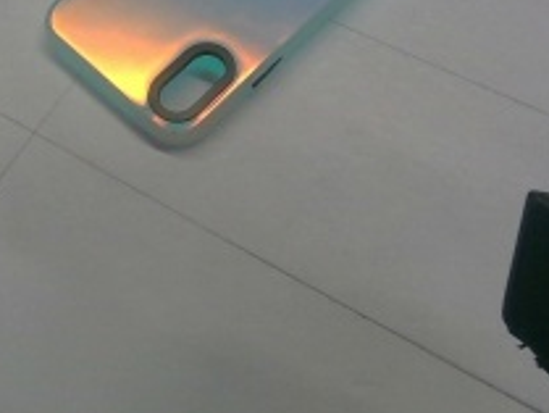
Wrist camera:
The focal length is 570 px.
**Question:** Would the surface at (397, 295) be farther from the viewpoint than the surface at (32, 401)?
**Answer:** Yes.

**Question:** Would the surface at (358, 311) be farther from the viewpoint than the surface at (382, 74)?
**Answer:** No.

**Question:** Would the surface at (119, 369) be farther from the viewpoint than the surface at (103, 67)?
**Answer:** No.

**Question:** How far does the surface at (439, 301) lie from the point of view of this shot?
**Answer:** 7 inches.

